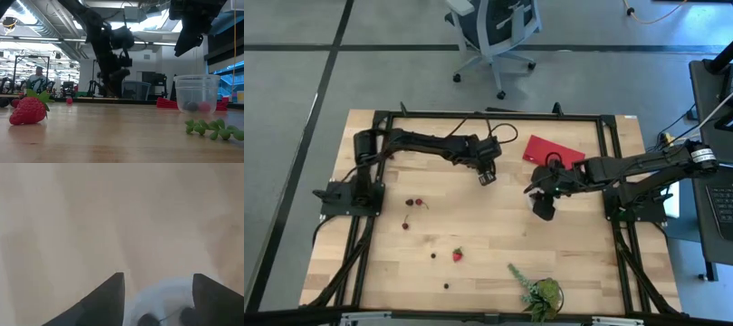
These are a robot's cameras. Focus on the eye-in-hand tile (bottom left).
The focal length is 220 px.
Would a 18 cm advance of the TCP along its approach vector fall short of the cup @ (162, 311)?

Nope

